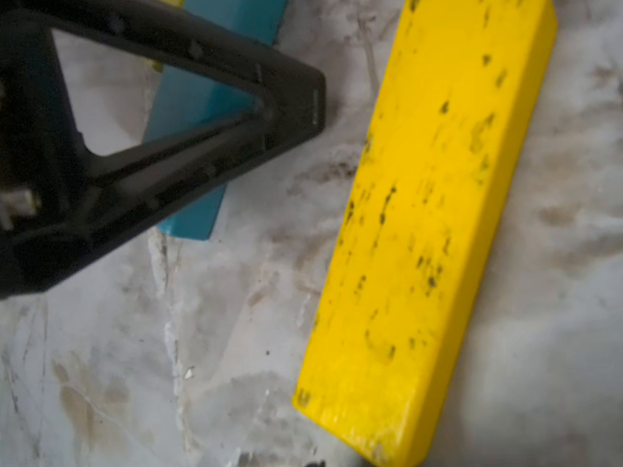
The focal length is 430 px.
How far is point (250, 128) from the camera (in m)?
0.109
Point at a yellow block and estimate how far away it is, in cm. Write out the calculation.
Pixel: (475, 37)
Opposite edges: (350, 197), (492, 239)
Apparent span = √((492 - 350)² + (239 - 197)²) = 148 px
Physical span ≈ 3.1 cm
Distance = focal length · physical span / apparent span = 430 · 3.1 / 148 = 9.0 cm
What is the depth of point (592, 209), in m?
0.081
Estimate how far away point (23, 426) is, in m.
0.194
